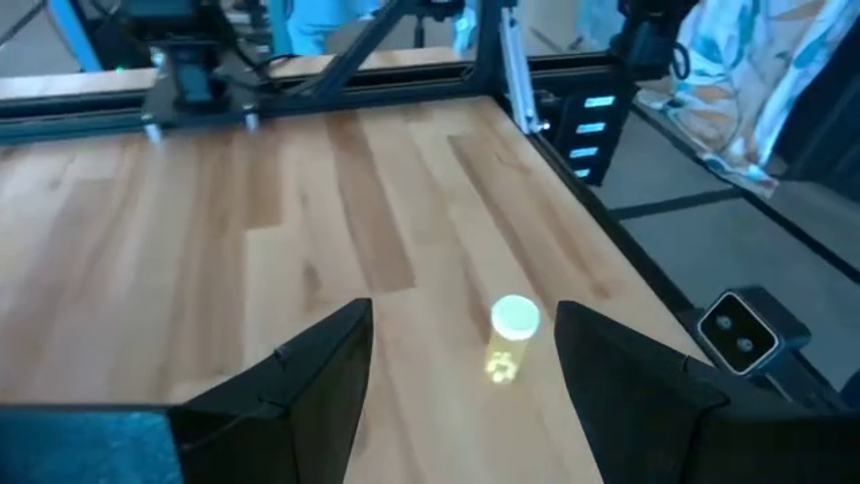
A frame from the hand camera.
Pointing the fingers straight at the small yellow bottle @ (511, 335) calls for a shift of three centimetres right and eight centimetres down.
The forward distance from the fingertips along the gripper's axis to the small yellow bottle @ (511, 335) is twelve centimetres.
